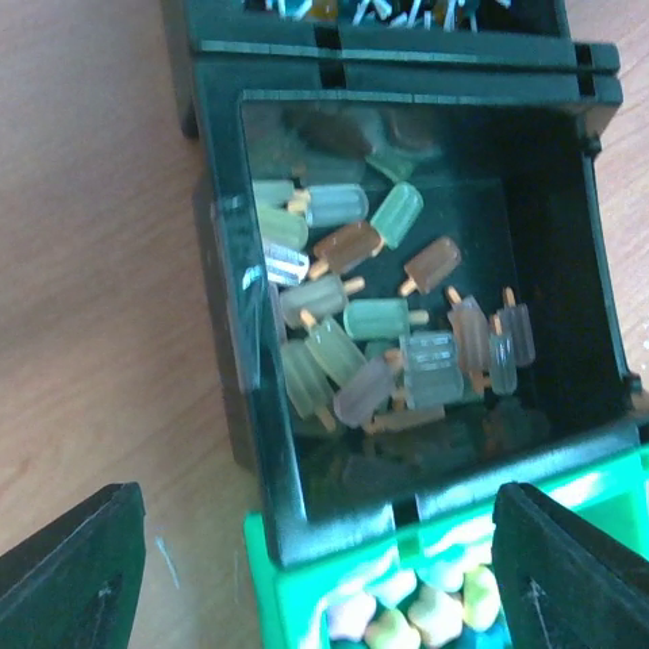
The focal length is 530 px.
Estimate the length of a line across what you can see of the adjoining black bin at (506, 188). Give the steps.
Physical span ~ 11.9 cm
Edge pixels: (391, 65), (467, 505)
Span in the image = sqrt((467 - 391)**2 + (505 - 65)**2) = 447 px
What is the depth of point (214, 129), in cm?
12.1
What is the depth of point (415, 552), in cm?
13.3
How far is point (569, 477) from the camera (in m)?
0.152
